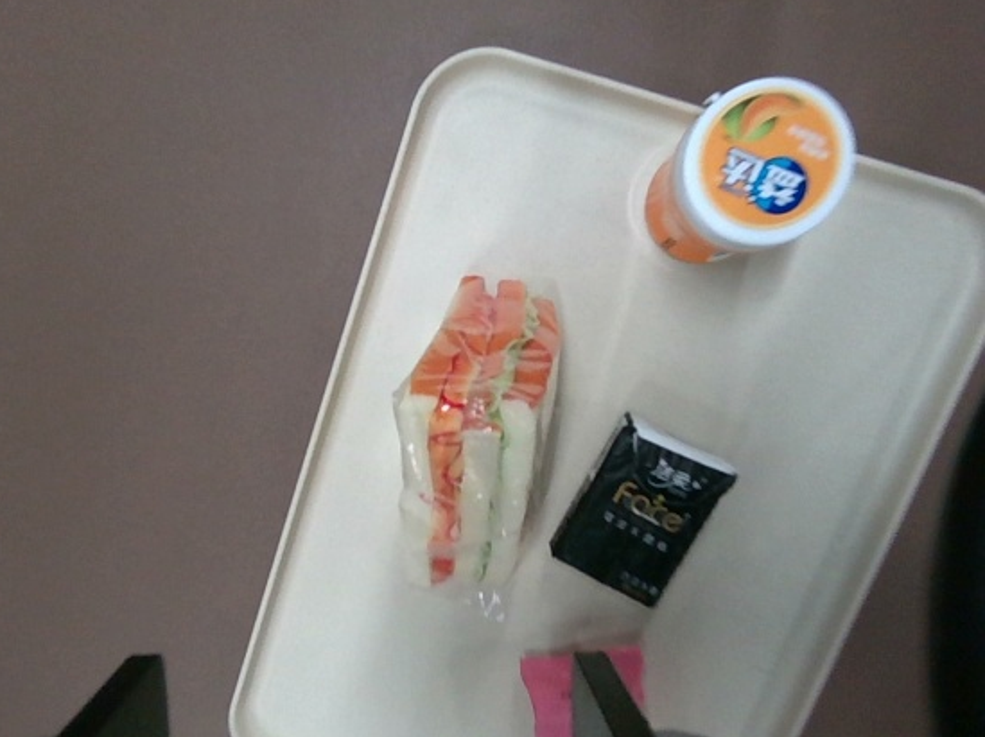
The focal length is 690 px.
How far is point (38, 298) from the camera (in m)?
0.360
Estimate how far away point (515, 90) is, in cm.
31.1
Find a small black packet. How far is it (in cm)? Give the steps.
Pixel: (643, 510)
Opposite edges: (599, 583), (682, 444)
Apparent span = sqrt((682 - 599)^2 + (583 - 444)^2) = 162 px
True span ≈ 7.1 cm
Distance = focal length * true span / apparent span = 690 * 7.1 / 162 = 30.2 cm
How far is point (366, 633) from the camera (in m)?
0.358
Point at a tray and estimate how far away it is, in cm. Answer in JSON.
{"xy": [359, 693], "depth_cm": 36.4}
